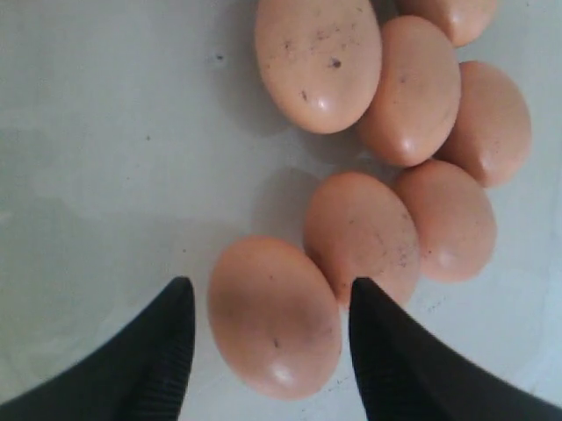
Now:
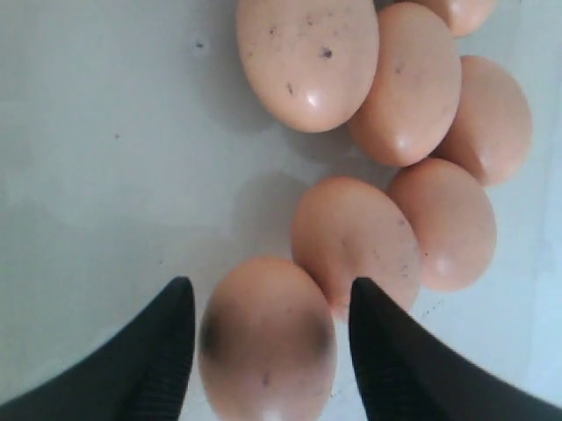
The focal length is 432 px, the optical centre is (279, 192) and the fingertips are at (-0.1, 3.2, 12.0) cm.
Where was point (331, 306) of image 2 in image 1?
[335, 292]
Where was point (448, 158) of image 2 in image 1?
[449, 160]
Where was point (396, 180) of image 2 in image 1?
[401, 178]
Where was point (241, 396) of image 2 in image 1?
[250, 357]
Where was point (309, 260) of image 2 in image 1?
[317, 250]
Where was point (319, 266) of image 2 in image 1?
[327, 254]
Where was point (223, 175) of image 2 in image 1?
[241, 173]
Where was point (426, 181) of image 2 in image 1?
[429, 180]
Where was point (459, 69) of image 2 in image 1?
[459, 78]
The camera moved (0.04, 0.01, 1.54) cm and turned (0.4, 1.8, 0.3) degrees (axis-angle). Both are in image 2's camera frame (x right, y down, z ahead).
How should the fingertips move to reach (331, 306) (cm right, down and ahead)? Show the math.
In image 1: (335, 292)
Lens distortion: small
With the camera's turn undone = (335, 292) rotated by (-0.4, -1.8, -0.3) degrees = (322, 295)
Parallax in y = 295 - 306 = -11 px
Pixels from centre = 295 - 192 = 103 px
Depth = (focal length * move down - pixels from centre * move ahead) / parallax = (432 * 0.01 - 103 * 1.54) / (-11) = (4.32 - 158.62) / (-11) = -154.3 / (-11) = 14.0 cm
Right of the camera = (x - centre x) * depth / focal length = (331 - 279) * 14.0 / 432 = 1.7 cm
Down from the camera = (y - centre y) * depth / focal length = (306 - 192) * 14.0 / 432 = 3.7 cm
From the fingertips = (right, down, depth) - fingertips = (1.7, 3.7, 14.0) - (-0.1, 3.2, 12.0) = (1.8, 0.5, 2.0) cm
Would the fingertips close on that exact spot? no
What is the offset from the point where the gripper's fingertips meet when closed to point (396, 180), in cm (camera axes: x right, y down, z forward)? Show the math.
In image 1: (401, 178)
Lens distortion: small, but the parallax is too slight for a reliable depth
Depth by eye ≈ 16.5 cm
Right of the camera = (x - centre x) * depth / focal length = (396 - 279) * 16.5 / 432 = 4.5 cm
Down from the camera = (y - centre y) * depth / focal length = (180 - 192) * 16.5 / 432 = -0.5 cm
From the fingertips = (right, down, depth) - fingertips = (4.5, -0.5, 16.5) - (-0.1, 3.2, 12.0) = (4.6, -3.7, 4.5) cm
Would the fingertips close on that exact spot? no
